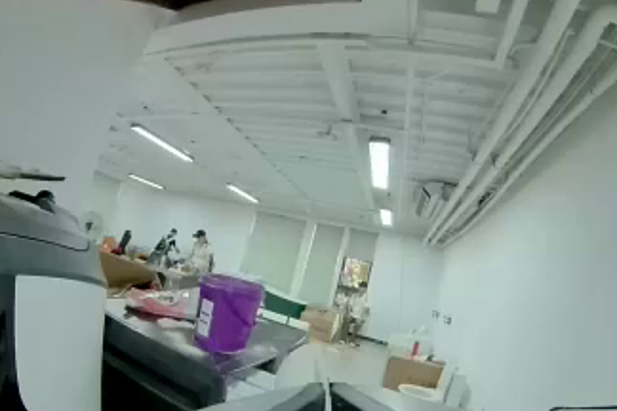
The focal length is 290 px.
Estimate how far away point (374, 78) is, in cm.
208.7
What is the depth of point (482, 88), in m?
1.786
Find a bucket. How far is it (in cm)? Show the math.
Position in the image: (231, 299)
Edges: (201, 311), (256, 318)
Size in pixels = √((256 - 201)² + (318 - 311)²) = 55 px
Physical size ≈ 12.9 cm
Depth = focal length · physical size / size in pixels = 290 · 12.9 / 55 = 68.0 cm
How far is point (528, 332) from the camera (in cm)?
166.7
